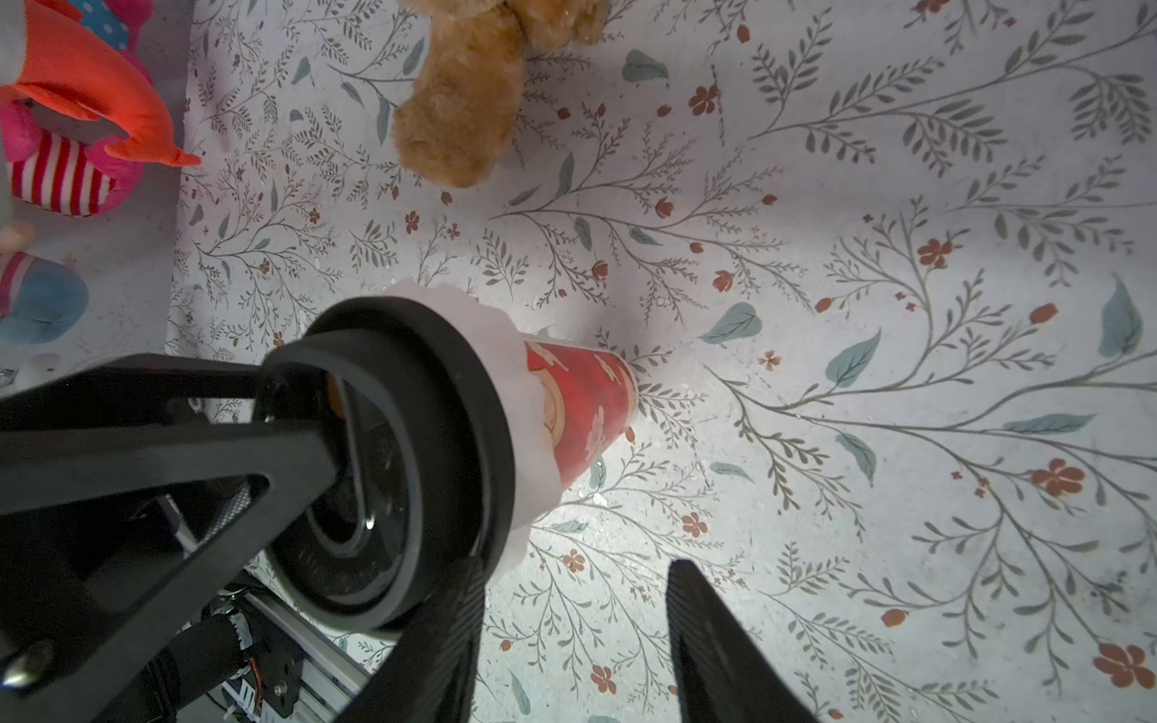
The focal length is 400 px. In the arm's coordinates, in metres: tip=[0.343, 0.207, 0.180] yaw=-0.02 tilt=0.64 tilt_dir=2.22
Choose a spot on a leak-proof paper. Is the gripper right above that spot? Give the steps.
Leak-proof paper: pixel (529, 494)
Spot straight below the gripper: (692, 449)
Error right in the image ≈ -0.018 m
Error up in the image ≈ 0.015 m (measured in the arm's xy plane; from this camera angle, the point appears below the landing spot)
Image right, in the arm's axes = (cos(yaw), sin(yaw)) = (cos(-0.02), sin(-0.02)) = (1.000, -0.020)
Image up, in the arm's axes = (-sin(yaw), cos(yaw)) = (0.020, 1.000)
Move = error right * image right + error up * image up = -0.018 * (1.000, -0.020) + 0.015 * (0.020, 1.000) = (-0.018, 0.015) m
Target = tip + move = (0.343, 0.207) + (-0.018, 0.015) = (0.325, 0.222) m
Length of the move = sqrt((-0.018)^2 + 0.015^2) = 0.023 m
Lined up (within 0.02 m)? 0.023 >= 0.02, so no
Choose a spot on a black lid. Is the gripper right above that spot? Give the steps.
Black lid: pixel (438, 408)
Spot straight below the gripper: (692, 449)
Error right in the image ≈ -0.032 m
Error up in the image ≈ 0.038 m
Image right, in the arm's axes = (cos(yaw), sin(yaw)) = (cos(-0.02), sin(-0.02)) = (1.000, -0.020)
Image up, in the arm's axes = (-sin(yaw), cos(yaw)) = (0.020, 1.000)
Move = error right * image right + error up * image up = -0.032 * (1.000, -0.020) + 0.038 * (0.020, 1.000) = (-0.031, 0.039) m
Target = tip + move = (0.343, 0.207) + (-0.031, 0.039) = (0.312, 0.246) m
Length of the move = sqrt((-0.031)^2 + 0.039^2) = 0.050 m
Lined up (within 0.02 m)? 0.050 >= 0.02, so no
